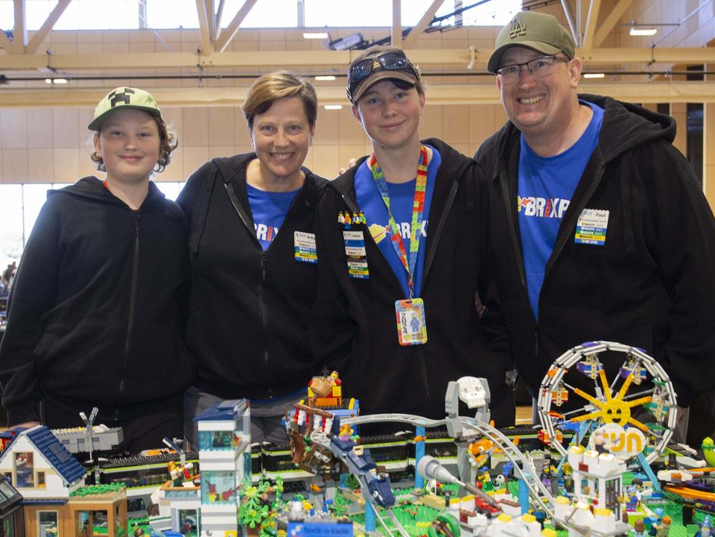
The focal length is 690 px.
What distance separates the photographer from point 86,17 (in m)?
20.6

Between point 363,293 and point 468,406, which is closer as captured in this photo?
point 468,406

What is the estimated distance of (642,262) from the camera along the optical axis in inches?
99.3

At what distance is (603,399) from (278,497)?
1.03 m

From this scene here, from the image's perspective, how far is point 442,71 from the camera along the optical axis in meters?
18.9

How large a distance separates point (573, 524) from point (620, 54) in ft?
38.2

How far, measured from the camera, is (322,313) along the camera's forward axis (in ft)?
9.13

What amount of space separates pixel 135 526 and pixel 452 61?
11.1 metres

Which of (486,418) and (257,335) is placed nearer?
(486,418)

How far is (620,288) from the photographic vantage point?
250 centimetres

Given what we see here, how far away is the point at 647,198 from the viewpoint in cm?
254

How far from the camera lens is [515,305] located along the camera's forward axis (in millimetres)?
2631

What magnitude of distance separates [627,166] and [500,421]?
1058mm

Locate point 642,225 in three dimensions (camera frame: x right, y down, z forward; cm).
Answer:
(104, -16, 252)

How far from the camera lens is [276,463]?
2159 mm

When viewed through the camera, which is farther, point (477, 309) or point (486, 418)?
point (477, 309)

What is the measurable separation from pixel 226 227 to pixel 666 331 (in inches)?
69.2

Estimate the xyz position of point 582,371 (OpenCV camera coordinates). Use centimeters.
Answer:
(67, 31, 206)

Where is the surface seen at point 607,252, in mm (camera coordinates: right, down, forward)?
(914, -59, 2515)

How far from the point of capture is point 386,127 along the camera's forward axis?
259 centimetres

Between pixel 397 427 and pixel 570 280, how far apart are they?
2.78ft
